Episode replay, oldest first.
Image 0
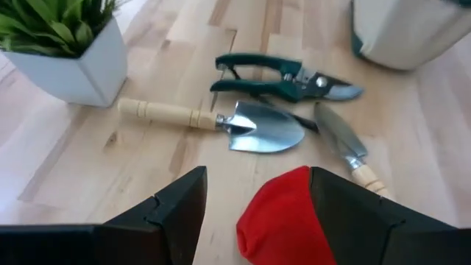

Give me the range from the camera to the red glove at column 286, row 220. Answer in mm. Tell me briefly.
Somewhere near 154 millimeters.

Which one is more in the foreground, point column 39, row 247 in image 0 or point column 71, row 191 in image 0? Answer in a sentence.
Point column 39, row 247 in image 0 is closer to the camera.

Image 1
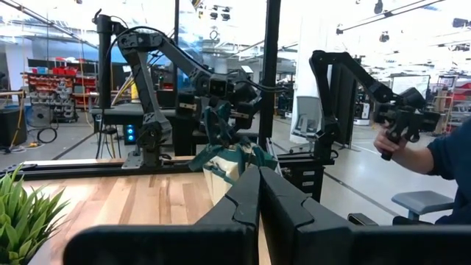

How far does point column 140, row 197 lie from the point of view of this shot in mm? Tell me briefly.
Estimated at 561 millimeters.

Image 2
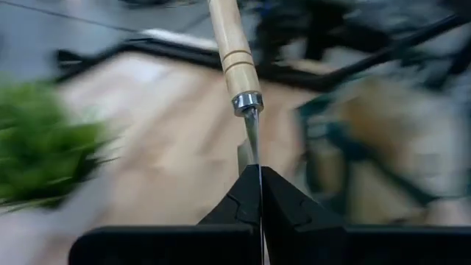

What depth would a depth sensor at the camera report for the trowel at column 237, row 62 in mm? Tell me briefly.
Looks like 114 millimeters.

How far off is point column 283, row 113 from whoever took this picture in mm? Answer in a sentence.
I'd estimate 518 millimeters.

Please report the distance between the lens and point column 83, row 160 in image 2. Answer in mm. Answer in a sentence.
Point column 83, row 160 in image 2 sits about 224 millimeters away.

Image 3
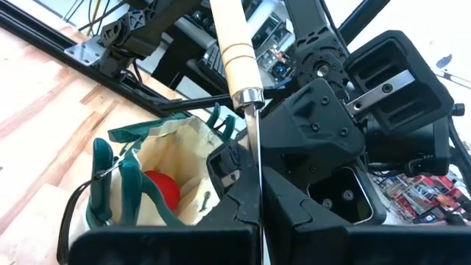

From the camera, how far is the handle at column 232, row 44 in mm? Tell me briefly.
Roughly 115 millimeters from the viewpoint.

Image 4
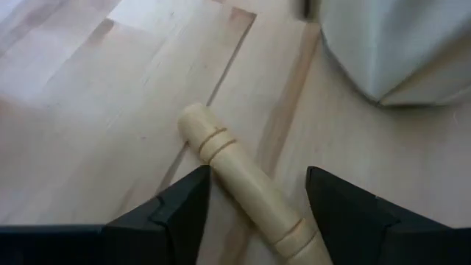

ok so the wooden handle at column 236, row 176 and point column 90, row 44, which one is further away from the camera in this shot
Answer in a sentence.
Point column 90, row 44 is farther.

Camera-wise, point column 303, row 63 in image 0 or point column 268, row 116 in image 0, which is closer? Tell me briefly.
Closer: point column 268, row 116 in image 0

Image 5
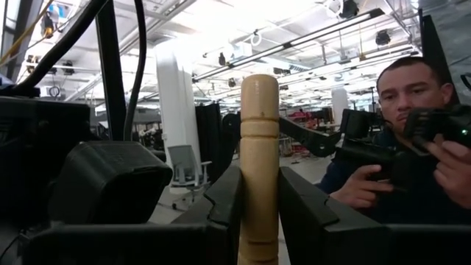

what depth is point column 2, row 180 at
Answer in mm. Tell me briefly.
Roughly 130 millimeters.

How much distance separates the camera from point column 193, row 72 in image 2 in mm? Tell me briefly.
Close to 618 millimeters.

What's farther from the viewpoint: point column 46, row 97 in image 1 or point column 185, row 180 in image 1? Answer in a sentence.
It's point column 46, row 97 in image 1.

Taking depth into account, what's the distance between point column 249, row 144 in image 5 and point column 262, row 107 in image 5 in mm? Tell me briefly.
Estimated: 16 millimeters.

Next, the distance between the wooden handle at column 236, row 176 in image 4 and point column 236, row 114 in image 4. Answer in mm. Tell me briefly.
Close to 34 millimeters.

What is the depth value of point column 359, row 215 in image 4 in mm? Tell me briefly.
Depth: 68 millimeters.

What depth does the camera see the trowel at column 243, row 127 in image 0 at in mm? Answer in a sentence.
I'd say 229 millimeters.

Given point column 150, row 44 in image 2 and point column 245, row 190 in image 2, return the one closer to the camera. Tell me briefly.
Point column 245, row 190 in image 2, I think.

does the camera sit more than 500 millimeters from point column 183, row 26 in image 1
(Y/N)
Y.

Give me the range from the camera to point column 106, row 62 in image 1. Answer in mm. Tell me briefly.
Close to 1026 millimeters.

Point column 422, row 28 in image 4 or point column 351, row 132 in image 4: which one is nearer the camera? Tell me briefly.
Closer: point column 422, row 28 in image 4

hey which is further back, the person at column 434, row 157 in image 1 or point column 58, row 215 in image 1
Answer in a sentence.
The person at column 434, row 157 in image 1 is further away.

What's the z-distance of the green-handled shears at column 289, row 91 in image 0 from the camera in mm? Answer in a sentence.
It's 249 millimeters away.

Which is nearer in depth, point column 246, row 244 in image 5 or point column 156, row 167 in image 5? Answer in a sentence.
Point column 246, row 244 in image 5 is in front.

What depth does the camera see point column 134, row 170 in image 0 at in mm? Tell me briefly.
Approximately 217 millimeters.

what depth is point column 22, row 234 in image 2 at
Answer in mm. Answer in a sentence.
Point column 22, row 234 in image 2 sits about 246 millimeters away.

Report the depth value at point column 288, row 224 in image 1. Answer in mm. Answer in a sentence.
The depth is 65 millimeters.

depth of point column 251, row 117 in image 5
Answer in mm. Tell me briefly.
Roughly 100 millimeters from the viewpoint.

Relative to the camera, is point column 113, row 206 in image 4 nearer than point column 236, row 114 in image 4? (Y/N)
Y.

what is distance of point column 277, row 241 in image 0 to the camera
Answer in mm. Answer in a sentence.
It's roughly 153 millimeters from the lens.

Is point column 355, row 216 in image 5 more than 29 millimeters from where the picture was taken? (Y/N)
Y.

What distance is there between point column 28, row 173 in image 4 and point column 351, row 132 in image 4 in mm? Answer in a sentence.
My estimate is 149 millimeters.

